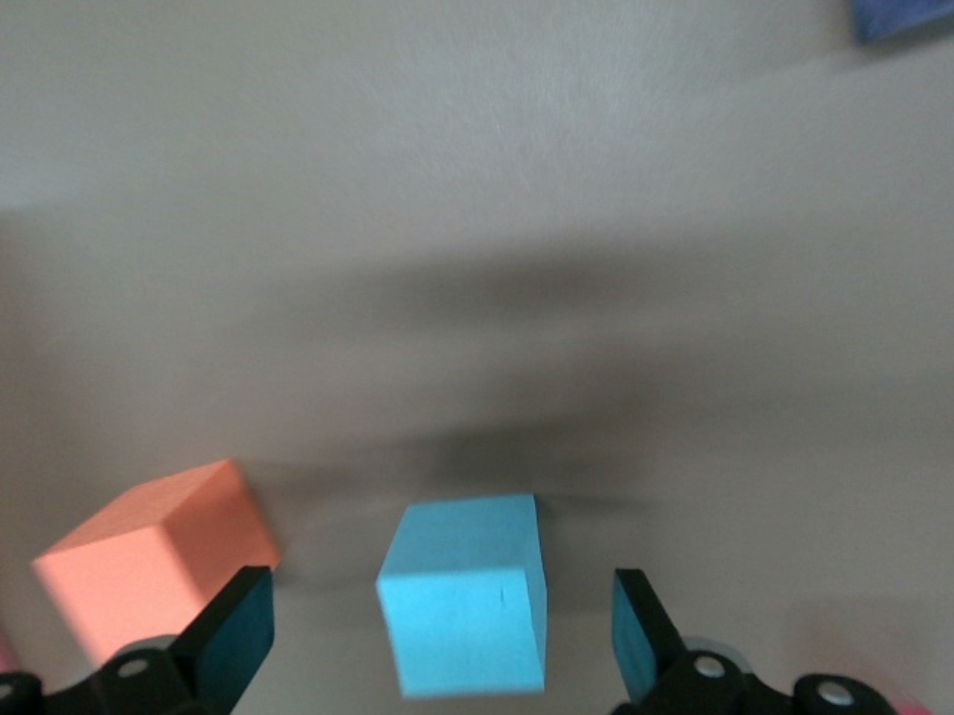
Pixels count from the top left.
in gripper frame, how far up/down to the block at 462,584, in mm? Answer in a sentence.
Go 29 millimeters down.
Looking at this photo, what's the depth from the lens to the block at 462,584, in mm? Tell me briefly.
225 millimeters from the camera.
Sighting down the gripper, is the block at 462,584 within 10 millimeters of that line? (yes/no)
No
